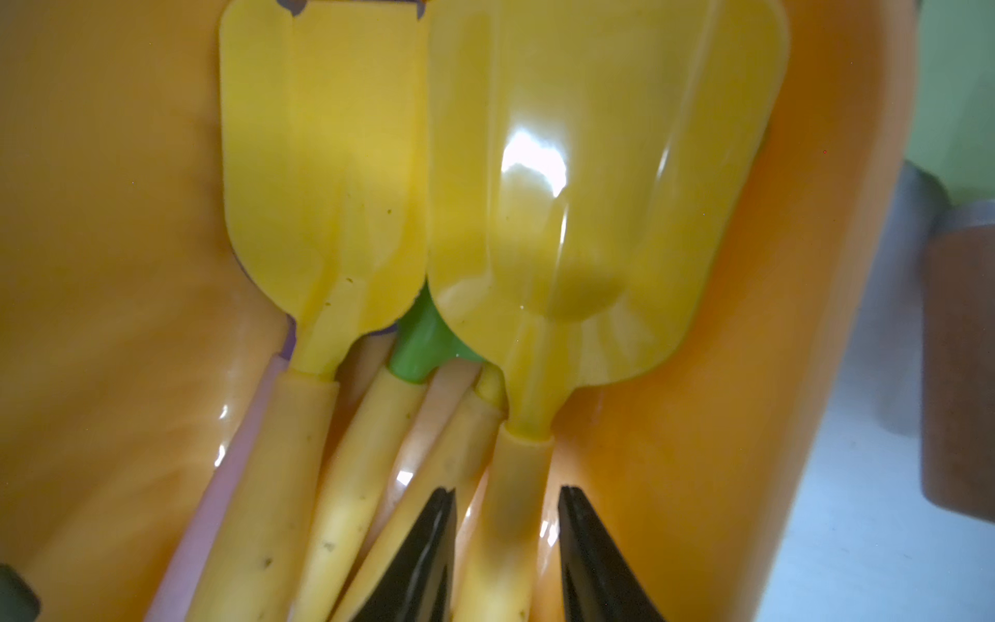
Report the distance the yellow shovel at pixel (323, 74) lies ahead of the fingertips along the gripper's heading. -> Approx. 1.8in.
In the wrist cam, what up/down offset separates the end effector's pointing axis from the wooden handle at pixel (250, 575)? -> Roughly 0.2in down.
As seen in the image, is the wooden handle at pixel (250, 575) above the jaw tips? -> No.
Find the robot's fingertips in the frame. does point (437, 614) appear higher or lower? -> Point (437, 614) is lower in the frame.
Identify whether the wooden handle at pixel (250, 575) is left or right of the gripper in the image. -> Should be left.
